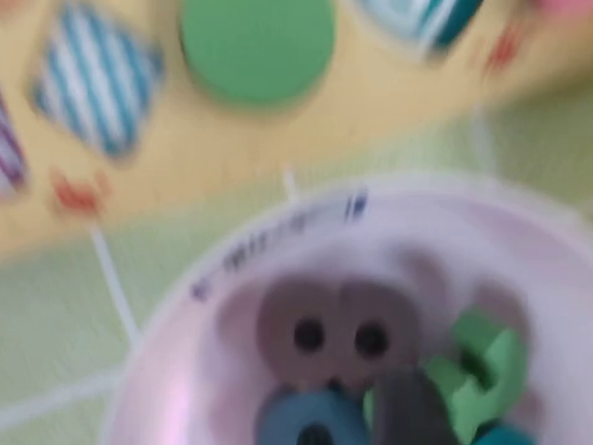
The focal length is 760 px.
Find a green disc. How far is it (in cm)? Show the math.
Pixel: (258, 13)
Edge pixels: (182, 30), (333, 30)
Apparent size = 333 - 182 = 151 px
Physical size ~ 3.5 cm
Distance = focal length * physical size / apparent size = 760 * 3.5 / 151 = 17.6 cm
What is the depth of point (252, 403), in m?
0.194
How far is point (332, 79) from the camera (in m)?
0.187
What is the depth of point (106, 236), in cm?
19.1
